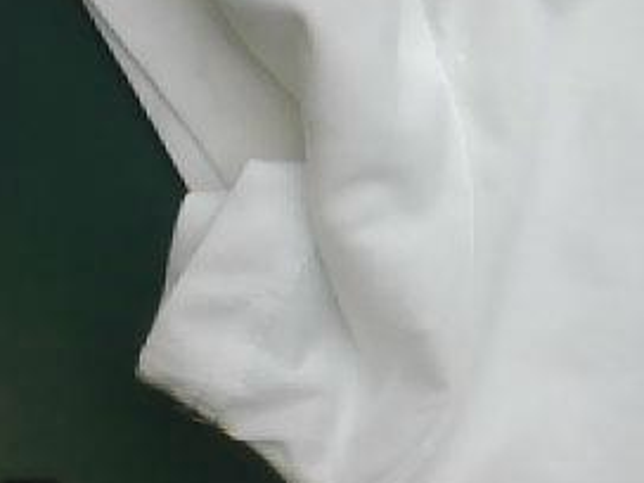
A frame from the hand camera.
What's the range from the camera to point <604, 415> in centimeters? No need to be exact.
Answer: Point <604, 415> sits 29 centimeters from the camera.
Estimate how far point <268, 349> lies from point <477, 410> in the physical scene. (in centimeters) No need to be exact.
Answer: distance from point <477, 410> to point <268, 349> is roughly 6 centimeters
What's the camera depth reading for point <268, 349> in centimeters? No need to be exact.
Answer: The distance between the lens and point <268, 349> is 27 centimeters.
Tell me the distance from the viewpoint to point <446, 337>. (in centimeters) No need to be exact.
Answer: The distance between the lens and point <446, 337> is 28 centimeters.
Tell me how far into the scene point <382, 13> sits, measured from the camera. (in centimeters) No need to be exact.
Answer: The distance from the camera to point <382, 13> is 28 centimeters.
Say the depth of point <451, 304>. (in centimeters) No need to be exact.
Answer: From the viewpoint of this photo, point <451, 304> is 28 centimeters away.
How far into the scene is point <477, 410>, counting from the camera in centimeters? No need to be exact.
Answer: The camera's distance to point <477, 410> comes out to 29 centimeters.
